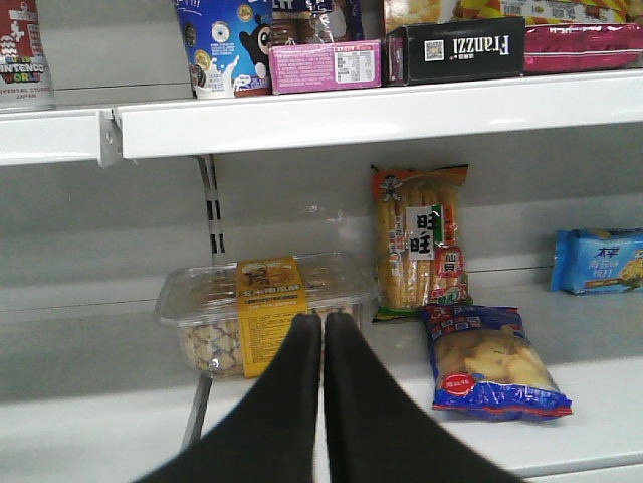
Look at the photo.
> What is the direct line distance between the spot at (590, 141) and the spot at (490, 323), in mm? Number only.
336
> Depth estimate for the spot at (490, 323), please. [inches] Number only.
21.8
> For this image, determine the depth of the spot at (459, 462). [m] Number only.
0.062
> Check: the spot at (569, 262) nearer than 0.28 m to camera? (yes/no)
No
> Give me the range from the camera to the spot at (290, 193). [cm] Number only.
69.7
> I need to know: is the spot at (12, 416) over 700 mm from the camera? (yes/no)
No
